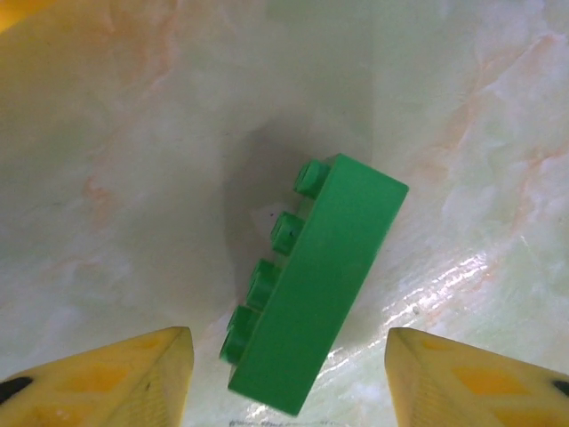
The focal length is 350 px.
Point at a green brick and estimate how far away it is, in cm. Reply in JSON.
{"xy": [281, 334], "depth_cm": 8.4}
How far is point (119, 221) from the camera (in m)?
0.110
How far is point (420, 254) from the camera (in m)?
0.117
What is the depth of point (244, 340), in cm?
8.8
